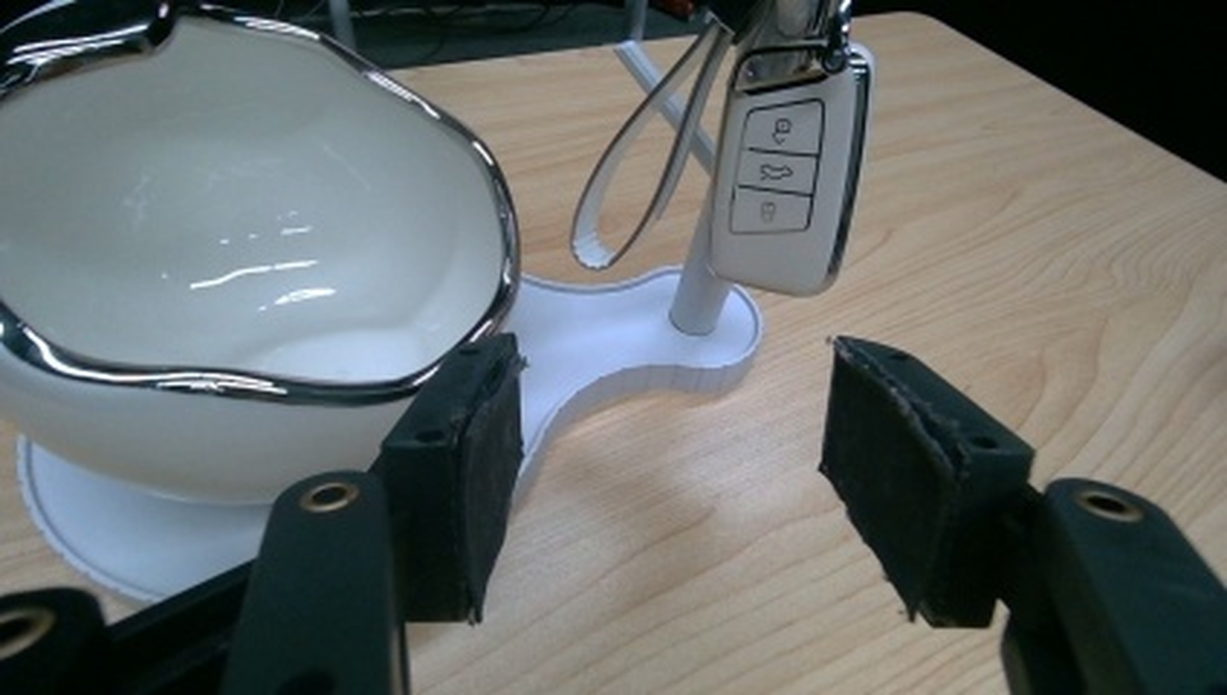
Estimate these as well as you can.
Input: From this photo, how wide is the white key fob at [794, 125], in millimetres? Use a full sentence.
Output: The white key fob at [794, 125] measures 39 mm across.
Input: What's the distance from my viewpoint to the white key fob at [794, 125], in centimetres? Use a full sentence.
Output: Measured from the camera, the white key fob at [794, 125] is 16 cm away.
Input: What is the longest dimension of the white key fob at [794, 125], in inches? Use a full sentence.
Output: The longest measurement of the white key fob at [794, 125] is around 2 in.
